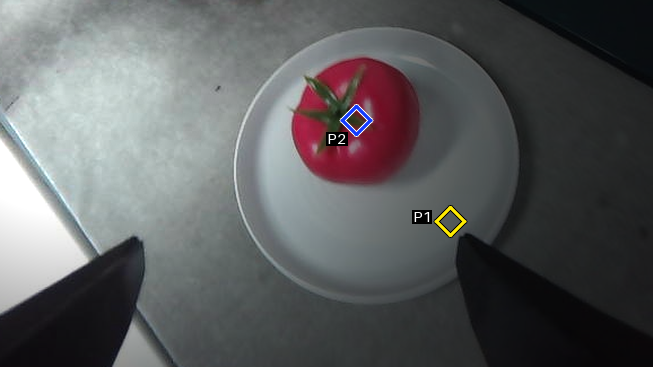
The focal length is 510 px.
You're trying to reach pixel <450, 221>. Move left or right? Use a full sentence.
Horizontally, pixel <450, 221> is offset from the gripper to the right.
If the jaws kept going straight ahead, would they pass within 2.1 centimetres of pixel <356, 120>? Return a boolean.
false
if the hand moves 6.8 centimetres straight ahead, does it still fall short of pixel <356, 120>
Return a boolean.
true
